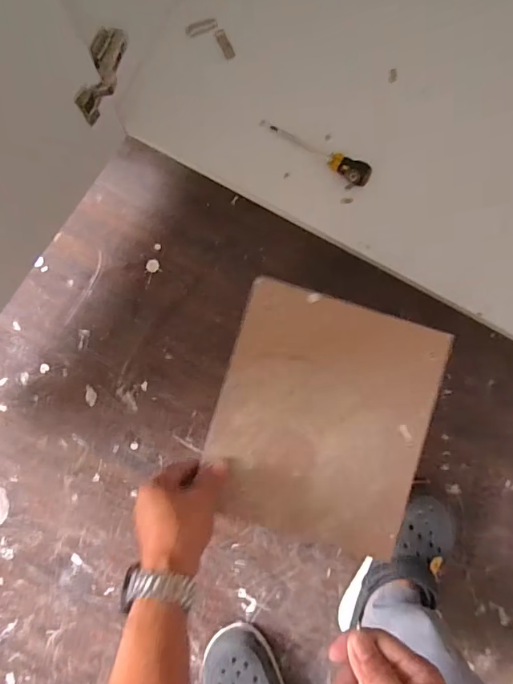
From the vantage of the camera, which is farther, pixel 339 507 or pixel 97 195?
pixel 97 195

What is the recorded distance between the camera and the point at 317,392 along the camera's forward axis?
0.484 m

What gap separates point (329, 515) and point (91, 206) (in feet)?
1.926

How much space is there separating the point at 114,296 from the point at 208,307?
0.492ft

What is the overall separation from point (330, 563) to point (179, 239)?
1.880ft

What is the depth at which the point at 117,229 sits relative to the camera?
2.389 feet

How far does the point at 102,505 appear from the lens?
27.83 inches

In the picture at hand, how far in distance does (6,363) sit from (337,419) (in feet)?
1.751

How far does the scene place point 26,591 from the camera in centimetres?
70.0

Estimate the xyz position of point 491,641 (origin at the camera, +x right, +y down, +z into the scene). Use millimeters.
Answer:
(373, 476, 716)

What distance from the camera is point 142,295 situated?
72.2cm

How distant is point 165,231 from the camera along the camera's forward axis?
73.1cm

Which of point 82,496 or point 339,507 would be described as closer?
point 339,507

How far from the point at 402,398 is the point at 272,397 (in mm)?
141

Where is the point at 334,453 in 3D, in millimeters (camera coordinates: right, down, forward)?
(83, 119, 482)

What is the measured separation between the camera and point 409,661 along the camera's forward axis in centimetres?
33.6

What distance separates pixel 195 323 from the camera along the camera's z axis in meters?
0.731

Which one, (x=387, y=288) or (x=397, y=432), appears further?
(x=387, y=288)

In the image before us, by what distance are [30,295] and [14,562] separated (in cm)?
41.6

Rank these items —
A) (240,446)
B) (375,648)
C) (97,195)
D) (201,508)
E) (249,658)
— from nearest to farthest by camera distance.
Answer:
(375,648)
(201,508)
(240,446)
(249,658)
(97,195)

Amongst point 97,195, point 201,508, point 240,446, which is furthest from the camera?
point 97,195

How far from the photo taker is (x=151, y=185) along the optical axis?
730 mm

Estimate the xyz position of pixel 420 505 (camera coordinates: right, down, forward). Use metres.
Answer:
(0.248, 0.248, 0.684)
